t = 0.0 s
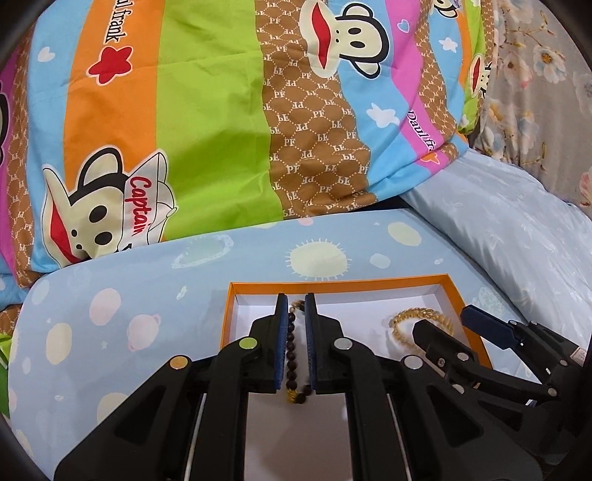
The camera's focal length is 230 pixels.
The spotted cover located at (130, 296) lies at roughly 18 cm from the camera.
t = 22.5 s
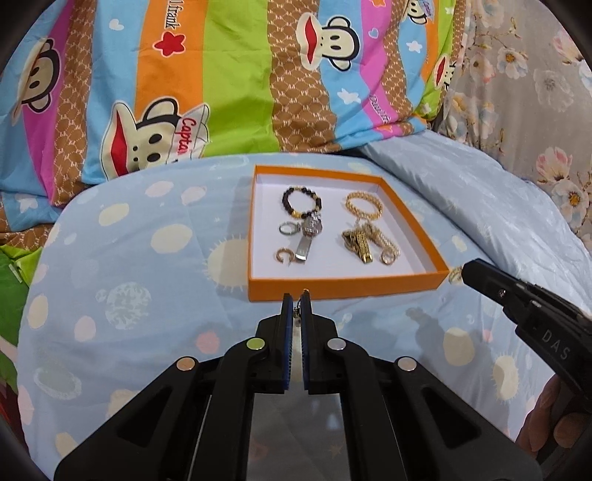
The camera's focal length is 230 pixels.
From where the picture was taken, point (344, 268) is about 23 cm away.
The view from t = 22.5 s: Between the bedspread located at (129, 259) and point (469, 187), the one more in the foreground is the bedspread located at (129, 259).
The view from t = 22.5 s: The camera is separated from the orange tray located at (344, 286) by 18 cm.
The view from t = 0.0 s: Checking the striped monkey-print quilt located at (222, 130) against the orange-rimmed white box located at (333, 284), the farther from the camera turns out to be the striped monkey-print quilt.
